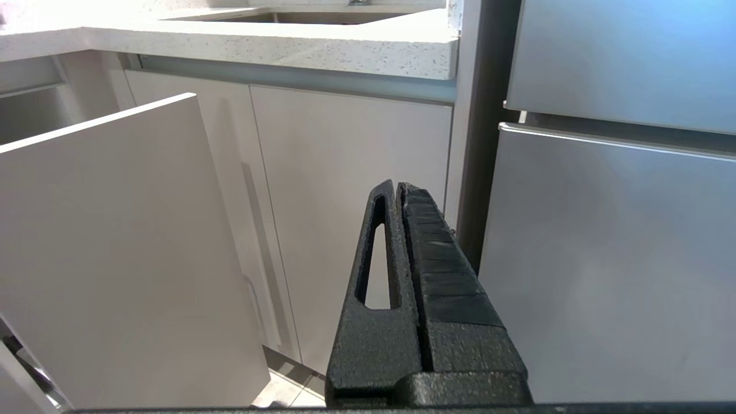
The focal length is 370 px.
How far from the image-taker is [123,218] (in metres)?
0.482

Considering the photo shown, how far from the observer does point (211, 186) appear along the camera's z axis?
1.959 feet

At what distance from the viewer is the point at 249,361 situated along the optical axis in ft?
2.592

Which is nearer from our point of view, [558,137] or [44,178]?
[558,137]

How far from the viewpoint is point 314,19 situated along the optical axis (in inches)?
38.89

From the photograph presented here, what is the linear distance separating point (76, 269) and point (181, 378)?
0.288m

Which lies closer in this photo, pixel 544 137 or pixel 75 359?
pixel 544 137

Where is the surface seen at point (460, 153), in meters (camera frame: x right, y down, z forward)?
(0.113, -0.068, 0.445)

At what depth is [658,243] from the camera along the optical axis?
11.71 inches

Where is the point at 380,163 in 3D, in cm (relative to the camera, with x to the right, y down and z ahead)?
(1.9, -6.5, 52.2)

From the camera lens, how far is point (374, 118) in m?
0.491

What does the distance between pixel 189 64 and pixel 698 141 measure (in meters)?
0.658

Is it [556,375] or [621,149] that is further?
[556,375]

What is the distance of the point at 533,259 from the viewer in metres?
0.363

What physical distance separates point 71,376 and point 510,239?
1.842 ft

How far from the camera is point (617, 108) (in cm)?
27.5

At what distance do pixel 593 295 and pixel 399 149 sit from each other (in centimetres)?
28.1
